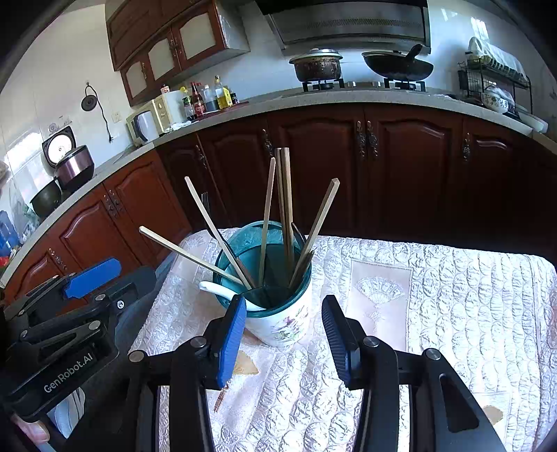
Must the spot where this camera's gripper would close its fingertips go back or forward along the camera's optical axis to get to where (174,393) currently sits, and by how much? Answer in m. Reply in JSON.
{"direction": "back", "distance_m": 0.077}

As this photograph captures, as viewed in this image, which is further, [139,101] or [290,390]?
[139,101]

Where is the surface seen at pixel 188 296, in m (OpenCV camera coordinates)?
(-0.176, 0.095, 0.378)

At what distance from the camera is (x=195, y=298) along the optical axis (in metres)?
0.374

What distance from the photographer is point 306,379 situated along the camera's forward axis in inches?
9.69

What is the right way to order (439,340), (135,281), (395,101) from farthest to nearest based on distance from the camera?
1. (395,101)
2. (439,340)
3. (135,281)

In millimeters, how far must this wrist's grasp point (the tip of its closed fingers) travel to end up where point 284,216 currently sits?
150

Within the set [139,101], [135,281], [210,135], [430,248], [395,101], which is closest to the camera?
[135,281]

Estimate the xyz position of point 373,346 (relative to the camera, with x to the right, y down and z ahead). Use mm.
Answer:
(38, 40, 75)

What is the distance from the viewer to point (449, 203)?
0.715m

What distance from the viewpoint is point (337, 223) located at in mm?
1035

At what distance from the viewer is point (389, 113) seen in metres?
0.602

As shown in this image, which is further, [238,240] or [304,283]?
[238,240]

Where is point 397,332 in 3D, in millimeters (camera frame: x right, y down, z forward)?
(169, 123, 260)

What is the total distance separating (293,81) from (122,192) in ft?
4.037

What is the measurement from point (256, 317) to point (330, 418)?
6.41 inches

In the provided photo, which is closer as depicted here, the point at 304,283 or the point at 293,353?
the point at 304,283

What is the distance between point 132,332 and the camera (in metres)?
0.996

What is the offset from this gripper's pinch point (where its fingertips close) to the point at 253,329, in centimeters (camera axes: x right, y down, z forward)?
(-3.3, 6.2, 11.5)

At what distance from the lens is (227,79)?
1158 mm

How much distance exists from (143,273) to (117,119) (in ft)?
6.291

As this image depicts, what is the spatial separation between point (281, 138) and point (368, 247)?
69.7cm

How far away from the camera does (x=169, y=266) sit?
1330mm

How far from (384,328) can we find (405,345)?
0.137 feet

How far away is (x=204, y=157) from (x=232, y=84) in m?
0.696

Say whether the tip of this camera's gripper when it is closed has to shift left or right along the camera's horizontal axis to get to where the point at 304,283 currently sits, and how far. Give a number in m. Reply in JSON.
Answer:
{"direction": "right", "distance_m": 0.025}

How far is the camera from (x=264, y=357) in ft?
0.927
